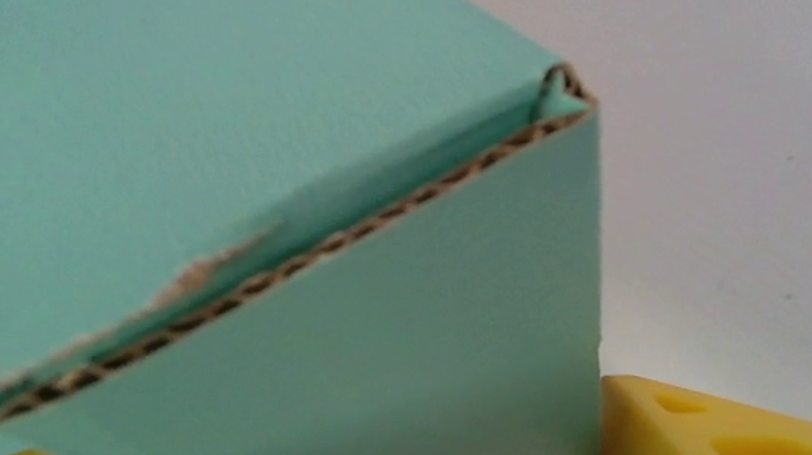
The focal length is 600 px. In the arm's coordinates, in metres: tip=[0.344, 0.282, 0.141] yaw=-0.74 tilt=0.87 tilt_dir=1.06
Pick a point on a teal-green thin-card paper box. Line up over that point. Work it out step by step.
Teal-green thin-card paper box: at (279, 189)
Spot straight below the gripper: (399, 410)
Offset right in the image ≈ 0.005 m (as if seen from straight overhead; perspective puts the point's pixel left of the landing spot)
Offset up in the image ≈ 0.017 m
Image right, in the arm's axes = (cos(yaw), sin(yaw)) = (cos(-0.74), sin(-0.74)) = (0.738, -0.674)
Image up, in the arm's axes = (-sin(yaw), cos(yaw)) = (0.674, 0.738)
Move = offset right × image right + offset up × image up = 0.005 × (0.738, -0.674) + 0.017 × (0.674, 0.738) = (0.015, 0.009) m
Goal = tip + move = (0.344, 0.282) + (0.015, 0.009) = (0.359, 0.291) m
Distance to move = √(0.015² + 0.009²) = 0.017 m
Lined up before moving (within 0.02 m)? 0.017 < 0.02, so yes
